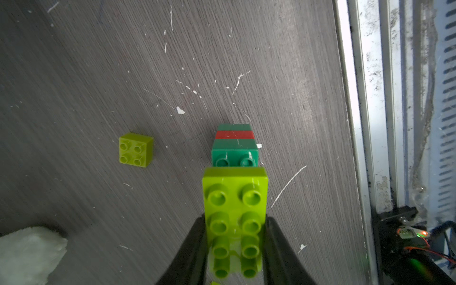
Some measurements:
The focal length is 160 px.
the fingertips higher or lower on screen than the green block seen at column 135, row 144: lower
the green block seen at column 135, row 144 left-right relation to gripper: left
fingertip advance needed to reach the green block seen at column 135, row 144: 10.2 cm
